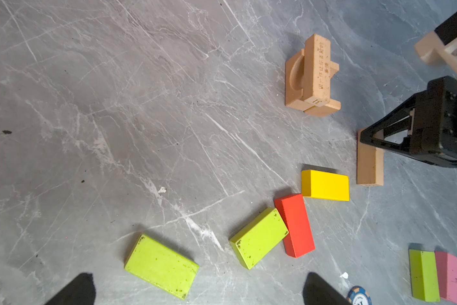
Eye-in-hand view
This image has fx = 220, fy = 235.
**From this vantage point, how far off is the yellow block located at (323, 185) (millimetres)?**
259

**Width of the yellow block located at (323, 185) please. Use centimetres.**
3.0

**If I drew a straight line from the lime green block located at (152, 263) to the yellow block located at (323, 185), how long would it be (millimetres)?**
211

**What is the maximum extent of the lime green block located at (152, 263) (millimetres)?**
60

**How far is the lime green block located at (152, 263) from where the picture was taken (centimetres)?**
18.7

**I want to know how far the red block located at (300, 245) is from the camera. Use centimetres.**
23.7

